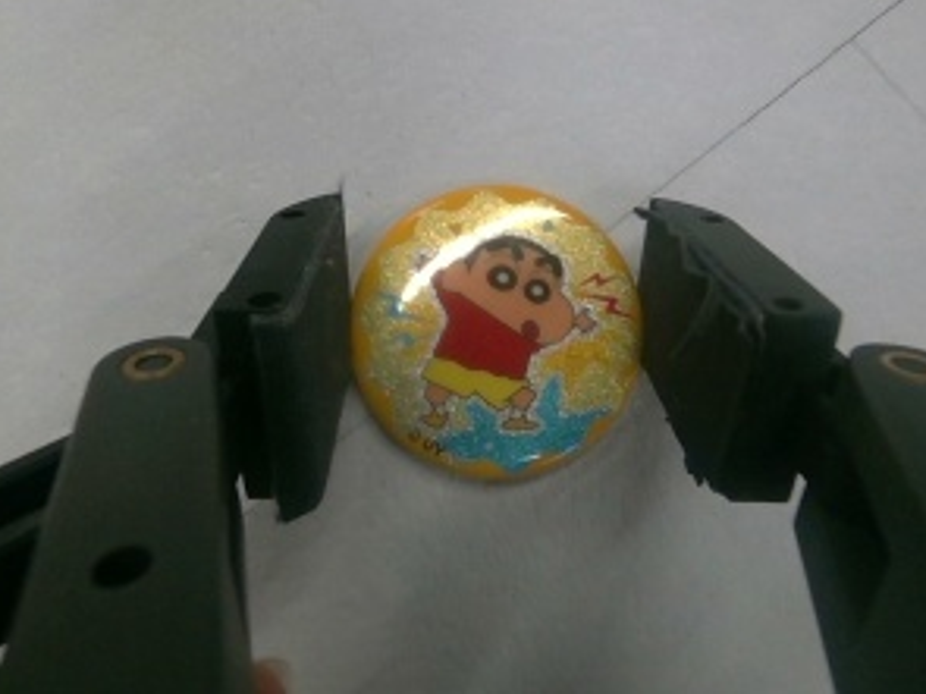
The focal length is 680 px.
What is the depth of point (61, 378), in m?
0.103
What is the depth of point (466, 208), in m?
0.095
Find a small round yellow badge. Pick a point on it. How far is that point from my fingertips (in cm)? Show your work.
Where the fingertips would meet: pixel (479, 288), depth ~ 10.8 cm
Small round yellow badge: pixel (497, 321), depth ~ 9.2 cm
Ahead = object depth - fingertip depth = 9.2 - 10.8 = -1.6 cm
Right of the fingertips ~ 0.2 cm
Down from the fingertips ~ 0.5 cm
Total distance = sqrt(ahead**2 + right**2 + down**2) = sqrt((-1.6)**2 + 0.2**2 + 0.5**2) = 1.7 cm
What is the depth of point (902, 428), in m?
0.065
